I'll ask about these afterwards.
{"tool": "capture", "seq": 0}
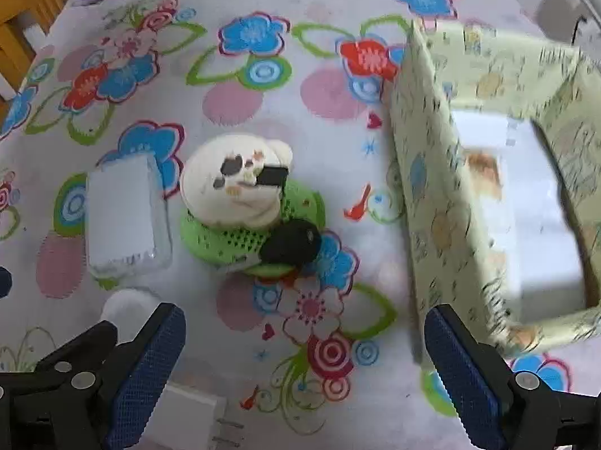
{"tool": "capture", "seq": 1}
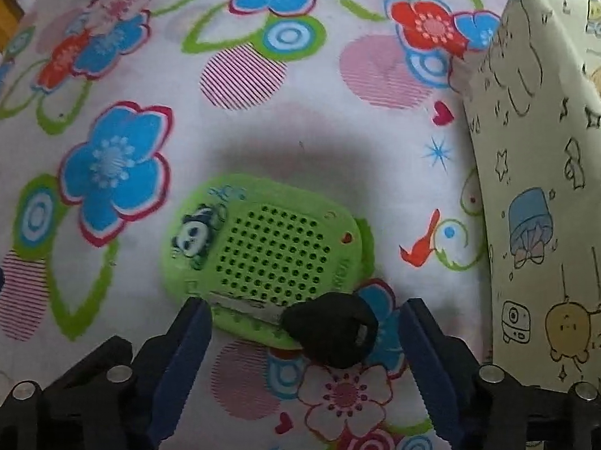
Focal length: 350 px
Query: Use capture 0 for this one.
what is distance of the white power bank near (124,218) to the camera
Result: 21.3 cm
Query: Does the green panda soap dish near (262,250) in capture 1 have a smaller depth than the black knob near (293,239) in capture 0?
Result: yep
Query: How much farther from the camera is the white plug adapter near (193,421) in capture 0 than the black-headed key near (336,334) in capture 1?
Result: 3.0 cm
